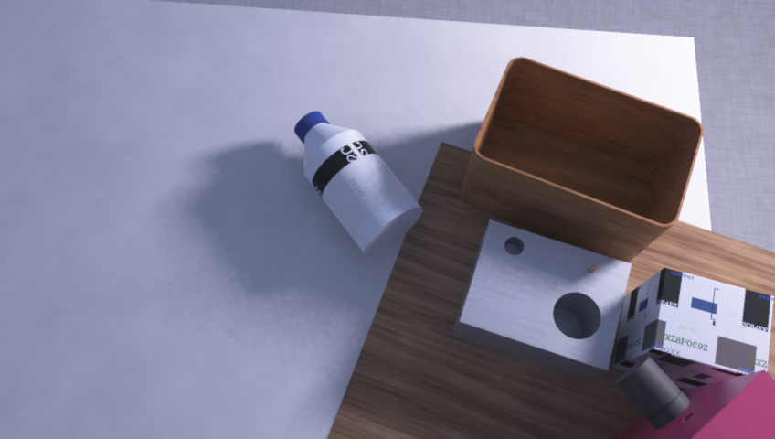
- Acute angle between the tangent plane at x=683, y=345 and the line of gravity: 90°
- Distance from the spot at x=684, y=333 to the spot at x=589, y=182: 7 in
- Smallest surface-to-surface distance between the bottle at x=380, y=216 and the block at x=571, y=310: 2 in
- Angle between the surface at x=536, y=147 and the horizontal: 0°
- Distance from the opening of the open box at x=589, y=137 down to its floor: 4 in
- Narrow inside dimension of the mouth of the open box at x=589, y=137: 4 in
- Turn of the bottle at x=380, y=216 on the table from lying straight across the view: 53°
